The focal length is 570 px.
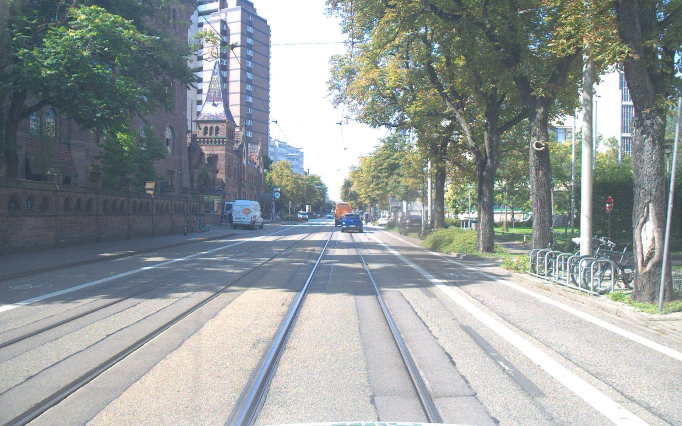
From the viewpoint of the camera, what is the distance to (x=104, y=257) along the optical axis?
18.7 m

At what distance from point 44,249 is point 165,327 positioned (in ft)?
48.0

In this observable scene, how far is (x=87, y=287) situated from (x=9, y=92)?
11615mm

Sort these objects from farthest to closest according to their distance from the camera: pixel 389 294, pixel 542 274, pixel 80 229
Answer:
pixel 80 229
pixel 542 274
pixel 389 294

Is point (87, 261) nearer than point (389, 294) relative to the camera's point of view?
No

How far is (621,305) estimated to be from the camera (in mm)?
9871

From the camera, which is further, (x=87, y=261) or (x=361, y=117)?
(x=361, y=117)

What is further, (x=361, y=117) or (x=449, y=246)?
(x=361, y=117)

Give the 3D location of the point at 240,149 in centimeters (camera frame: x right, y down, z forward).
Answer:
(-1468, -789, 7948)

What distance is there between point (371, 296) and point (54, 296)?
18.5ft

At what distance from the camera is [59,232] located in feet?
67.8

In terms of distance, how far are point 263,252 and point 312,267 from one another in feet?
19.6

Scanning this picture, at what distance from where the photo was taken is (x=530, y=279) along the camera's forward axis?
47.1 feet

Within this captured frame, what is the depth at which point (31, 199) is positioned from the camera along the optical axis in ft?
63.1

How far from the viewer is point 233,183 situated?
73918mm

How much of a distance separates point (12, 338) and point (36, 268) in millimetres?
8976

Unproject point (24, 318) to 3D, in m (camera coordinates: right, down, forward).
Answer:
(-4.52, 1.46, 8.04)

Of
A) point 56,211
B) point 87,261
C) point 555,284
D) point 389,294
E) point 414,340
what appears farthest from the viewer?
point 56,211

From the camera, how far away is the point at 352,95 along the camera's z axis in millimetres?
26435

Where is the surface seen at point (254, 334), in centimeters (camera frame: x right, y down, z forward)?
(-113, 146, 705)

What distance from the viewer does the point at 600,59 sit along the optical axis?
9.69m

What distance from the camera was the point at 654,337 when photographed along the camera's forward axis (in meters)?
7.62

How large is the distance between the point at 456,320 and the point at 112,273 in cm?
965
